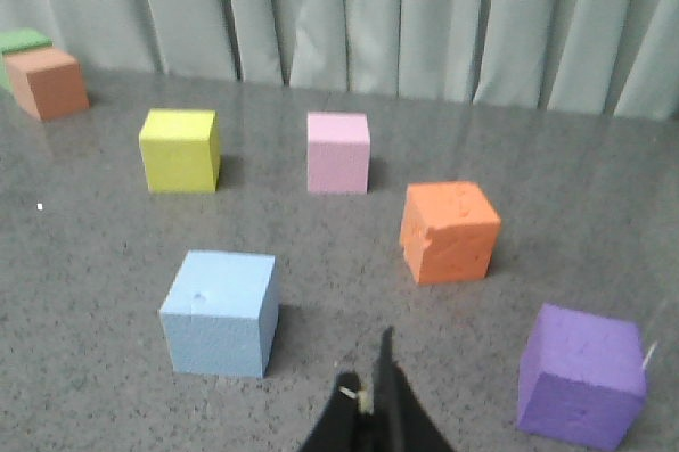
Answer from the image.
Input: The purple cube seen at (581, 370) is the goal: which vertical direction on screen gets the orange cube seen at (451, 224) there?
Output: down
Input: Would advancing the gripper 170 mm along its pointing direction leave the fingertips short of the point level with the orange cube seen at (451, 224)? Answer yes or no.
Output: yes
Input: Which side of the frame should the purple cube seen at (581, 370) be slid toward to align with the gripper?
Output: left
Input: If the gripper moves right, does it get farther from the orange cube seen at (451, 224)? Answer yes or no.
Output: no
